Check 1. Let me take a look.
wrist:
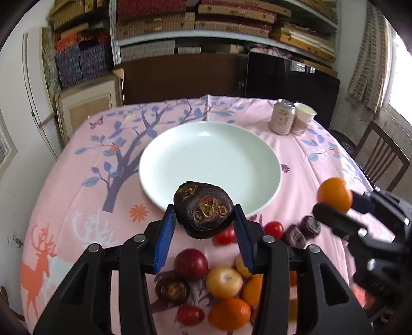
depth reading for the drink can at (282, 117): 372 millimeters
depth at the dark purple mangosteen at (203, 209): 106 millimeters
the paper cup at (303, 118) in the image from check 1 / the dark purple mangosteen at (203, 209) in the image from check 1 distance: 417 millimeters
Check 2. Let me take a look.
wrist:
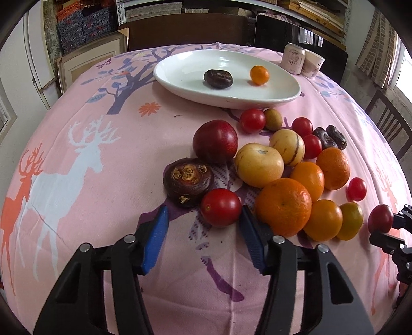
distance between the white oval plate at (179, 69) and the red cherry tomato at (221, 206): 277 millimeters
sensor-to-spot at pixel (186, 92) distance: 169 millimeters
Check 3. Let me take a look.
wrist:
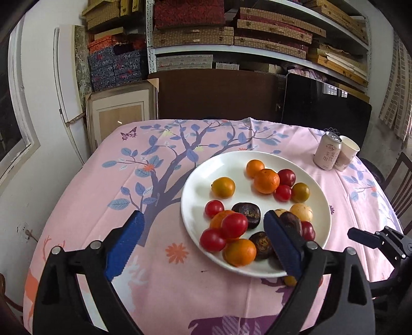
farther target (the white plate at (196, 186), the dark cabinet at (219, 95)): The dark cabinet
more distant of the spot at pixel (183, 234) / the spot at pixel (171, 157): The spot at pixel (171, 157)
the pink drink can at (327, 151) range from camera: 308 millimeters
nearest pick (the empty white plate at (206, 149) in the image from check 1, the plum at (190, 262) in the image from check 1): The plum
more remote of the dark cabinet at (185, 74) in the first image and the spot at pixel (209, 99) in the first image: The dark cabinet at (185, 74) in the first image
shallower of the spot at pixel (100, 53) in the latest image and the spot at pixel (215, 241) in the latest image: The spot at pixel (215, 241) in the latest image
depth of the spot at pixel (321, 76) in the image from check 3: 860 millimeters
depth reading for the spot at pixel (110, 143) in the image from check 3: 420 millimeters
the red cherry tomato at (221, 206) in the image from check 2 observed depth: 103 millimeters
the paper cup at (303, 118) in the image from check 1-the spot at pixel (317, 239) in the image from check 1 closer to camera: The spot at pixel (317, 239) in the image from check 1
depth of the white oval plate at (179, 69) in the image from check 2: 262 millimeters
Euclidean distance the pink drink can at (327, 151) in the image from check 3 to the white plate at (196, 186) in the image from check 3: 335 millimeters
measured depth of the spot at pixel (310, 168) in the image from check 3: 340 millimeters
